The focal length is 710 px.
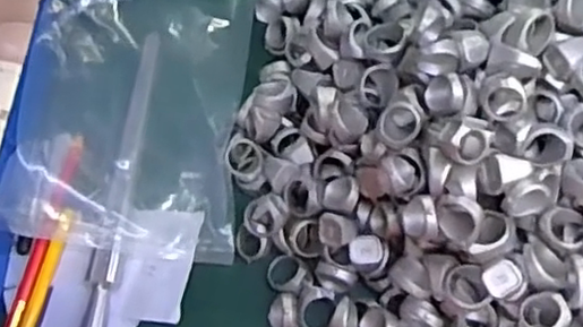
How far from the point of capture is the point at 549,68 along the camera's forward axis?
1.350 ft

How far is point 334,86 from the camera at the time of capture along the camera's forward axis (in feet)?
1.50

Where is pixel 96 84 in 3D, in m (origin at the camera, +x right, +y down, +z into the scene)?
(-0.131, -0.054, 0.473)

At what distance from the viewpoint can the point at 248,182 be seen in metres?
0.46

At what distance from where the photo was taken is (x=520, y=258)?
15.86 inches

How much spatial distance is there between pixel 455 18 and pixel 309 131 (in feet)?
0.36

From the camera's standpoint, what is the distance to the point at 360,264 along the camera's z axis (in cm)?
42.7

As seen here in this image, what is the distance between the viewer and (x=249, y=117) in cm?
46.8

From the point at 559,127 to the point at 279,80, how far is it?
0.569 feet

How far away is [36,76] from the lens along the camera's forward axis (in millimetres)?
452

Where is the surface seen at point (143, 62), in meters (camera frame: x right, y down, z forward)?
(-0.104, -0.071, 0.492)

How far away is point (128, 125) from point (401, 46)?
185 mm

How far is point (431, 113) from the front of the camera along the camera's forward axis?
15.99 inches

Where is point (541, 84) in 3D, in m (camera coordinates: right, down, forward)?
(0.145, -0.046, 0.418)

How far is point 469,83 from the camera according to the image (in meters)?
0.40
